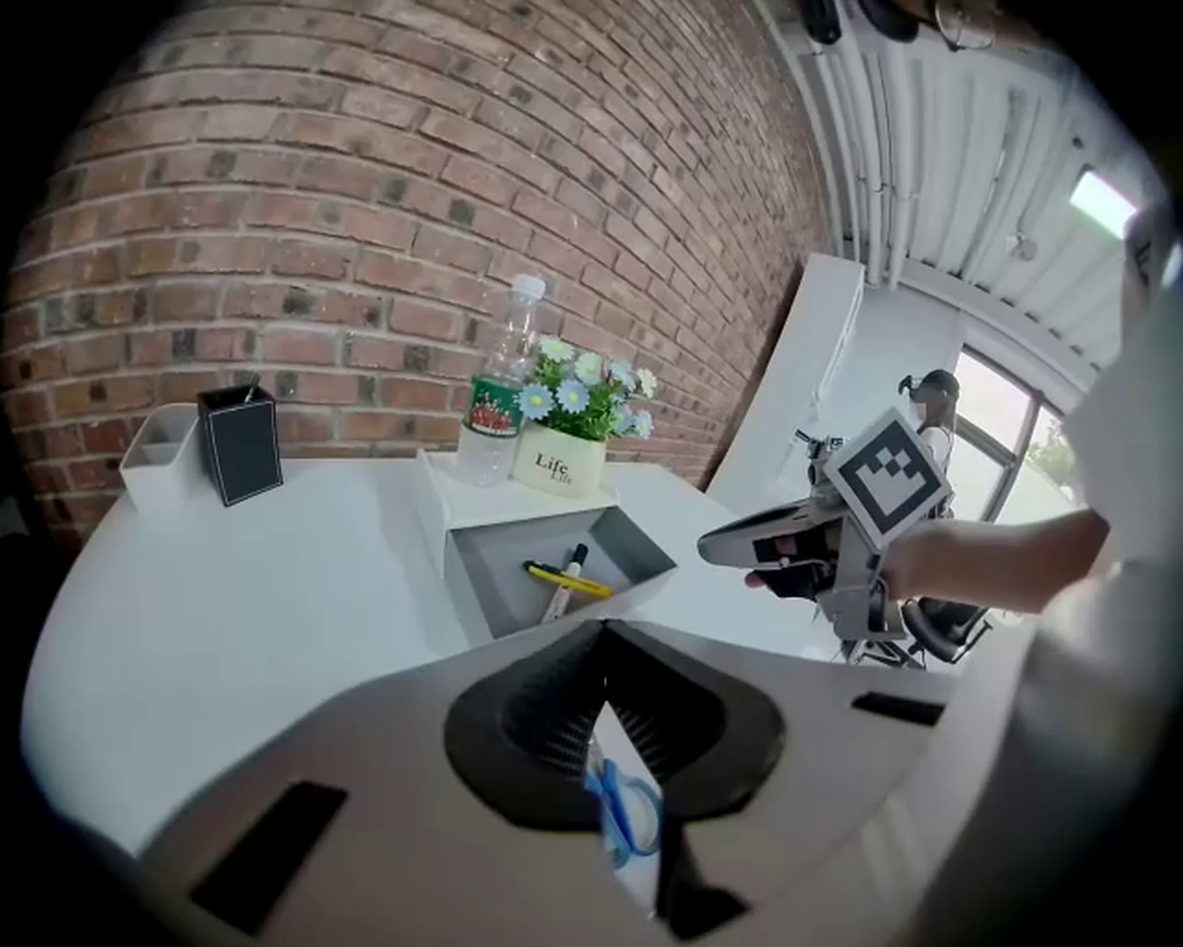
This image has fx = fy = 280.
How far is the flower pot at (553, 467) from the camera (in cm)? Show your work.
Physical span ~ 7.5 cm
Edges: (550, 493), (567, 435)
Span in pixels = sqrt((567 - 550)**2 + (493 - 435)**2) = 60 px
Distance = focal length * physical span / span in pixels = 280 * 7.5 / 60 = 35.0 cm
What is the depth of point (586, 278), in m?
0.485
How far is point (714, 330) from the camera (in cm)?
83.7
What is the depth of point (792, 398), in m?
1.063
